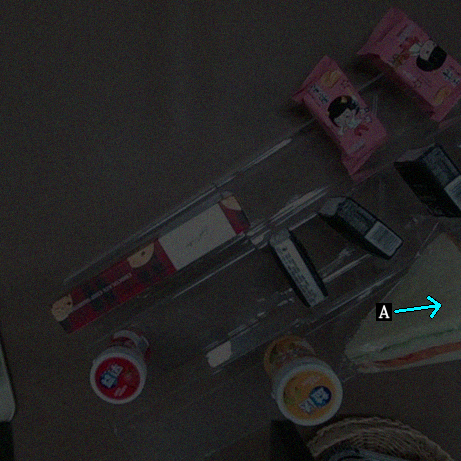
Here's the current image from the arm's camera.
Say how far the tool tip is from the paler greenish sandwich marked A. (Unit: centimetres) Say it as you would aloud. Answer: Thirty-one centimetres
